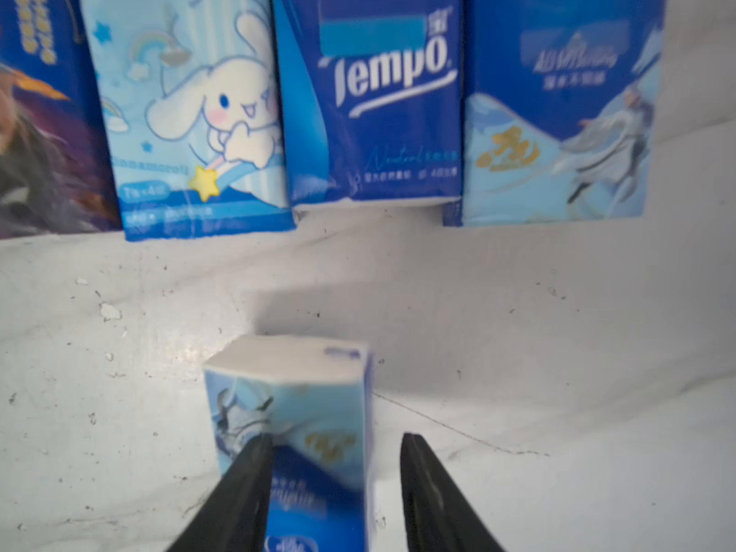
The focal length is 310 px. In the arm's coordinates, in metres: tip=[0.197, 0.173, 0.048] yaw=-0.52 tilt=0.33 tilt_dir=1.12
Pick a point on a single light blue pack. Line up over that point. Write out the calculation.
Single light blue pack: pixel (289, 401)
Going straight down, the gripper lands at: (339, 453)
Offset right in the picture ≈ -0.015 m
Offset up in the picture ≈ 0.018 m
Picture right, in the arm's axes = (cos(yaw), sin(yaw)) = (cos(-0.52), sin(-0.52)) = (0.868, -0.497)
Picture up, in the arm's axes = (-sin(yaw), cos(yaw)) = (0.497, 0.868)
Move = offset right * picture right + offset up * picture up = -0.015 * (0.868, -0.497) + 0.018 * (0.497, 0.868) = (-0.004, 0.023) m
Goal = tip + move = (0.197, 0.173) + (-0.004, 0.023) = (0.193, 0.196) m
Length of the move = sqrt((-0.004)^2 + 0.023^2) = 0.023 m
Lined up before the move (within 0.02 m)? 0.023 >= 0.02, so no
